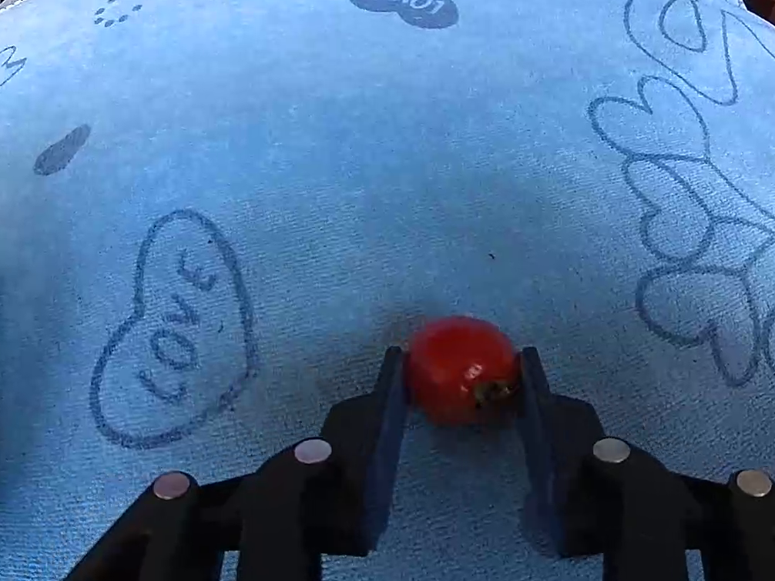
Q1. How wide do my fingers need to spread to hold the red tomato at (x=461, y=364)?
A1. 2.8cm

